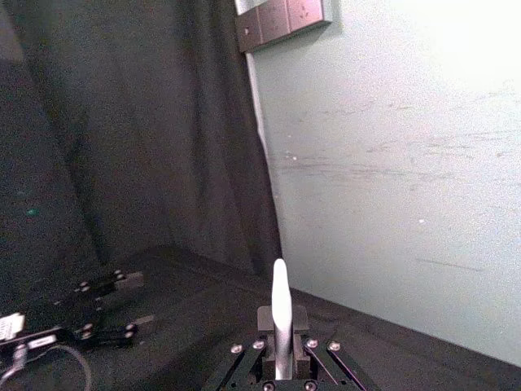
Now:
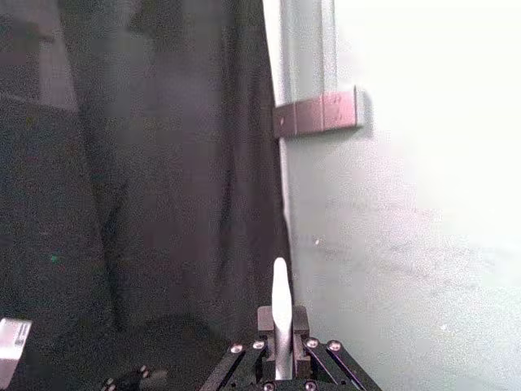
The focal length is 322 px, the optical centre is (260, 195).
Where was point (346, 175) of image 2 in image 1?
[318, 81]
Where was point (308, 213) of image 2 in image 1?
[283, 129]
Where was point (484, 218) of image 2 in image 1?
[459, 102]
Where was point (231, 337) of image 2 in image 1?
[219, 262]
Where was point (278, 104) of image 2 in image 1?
[240, 12]
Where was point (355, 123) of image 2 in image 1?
[322, 19]
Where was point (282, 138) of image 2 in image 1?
[249, 51]
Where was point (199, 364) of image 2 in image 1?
[185, 281]
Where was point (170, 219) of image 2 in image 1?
[139, 149]
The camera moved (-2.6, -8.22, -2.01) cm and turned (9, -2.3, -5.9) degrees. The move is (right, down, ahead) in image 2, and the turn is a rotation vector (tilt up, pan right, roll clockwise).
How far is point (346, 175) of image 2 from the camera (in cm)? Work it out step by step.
In image 1: (318, 81)
Lens distortion: small
Corrected for the turn = (318, 81) rotated by (-9, 2.3, 5.9) degrees = (337, 141)
Disparity in y = 141 − 175 = -34 px
Pixels from centre = 141 − 195 = -54 px
Depth = (focal length × move down − pixels from centre × move ahead) ÷ disparity = (322 × (-8.22) − (-54) × (-2.01)) ÷ (-34) = (-2646.84 − 108.54) ÷ (-34) = -2755.38 ÷ (-34) = 81.0 cm
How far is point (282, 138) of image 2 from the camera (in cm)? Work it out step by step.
In image 1: (249, 51)
Lens distortion: small
Corrected for the turn = (249, 51) rotated by (-9, 2.3, 5.9) degrees = (274, 108)
Disparity in y = 108 − 138 = -30 px
Pixels from centre = 108 − 195 = -87 px
Depth = (focal length × move down − pixels from centre × move ahead) ÷ disparity = (322 × (-8.22) − (-87) × (-2.01)) ÷ (-30) = (-2646.84 − 174.87) ÷ (-30) = -2821.71 ÷ (-30) = 94.1 cm
